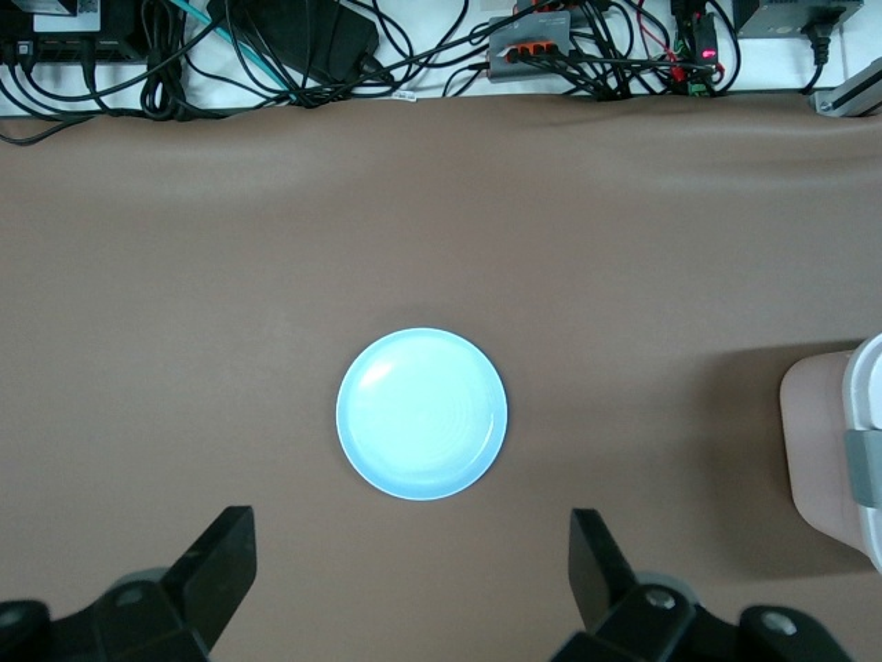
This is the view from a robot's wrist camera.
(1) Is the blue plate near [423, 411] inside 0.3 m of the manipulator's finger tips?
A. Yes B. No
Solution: B. No
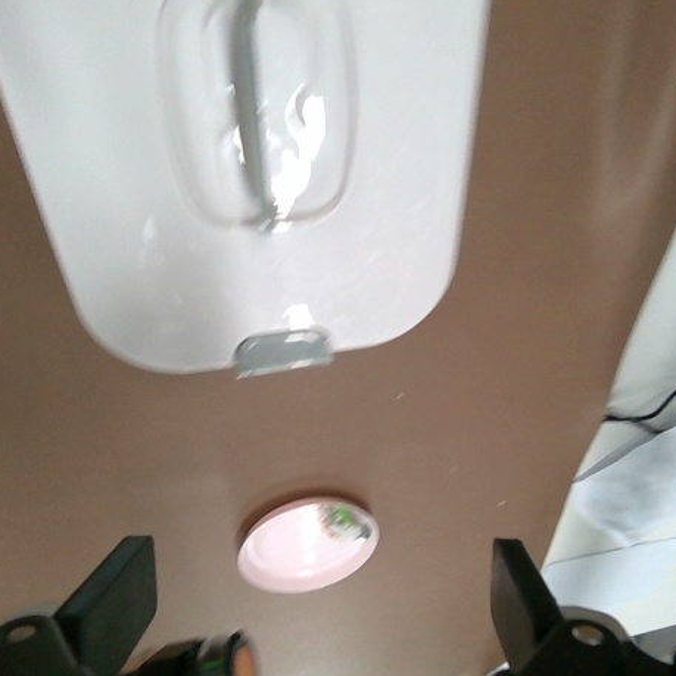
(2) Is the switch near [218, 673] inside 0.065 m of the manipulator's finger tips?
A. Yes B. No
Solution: B. No
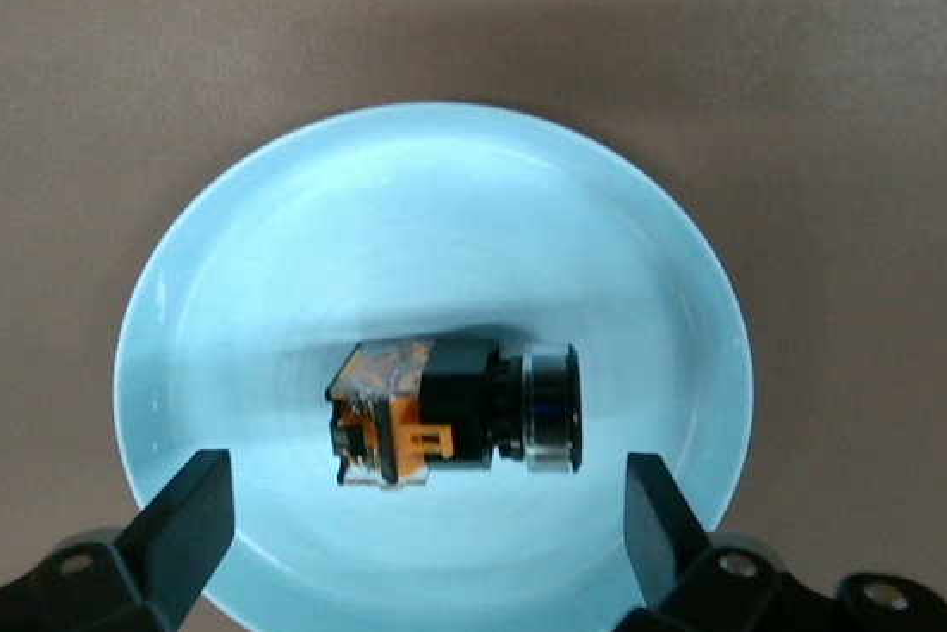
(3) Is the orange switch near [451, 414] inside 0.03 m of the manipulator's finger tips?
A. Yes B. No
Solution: A. Yes
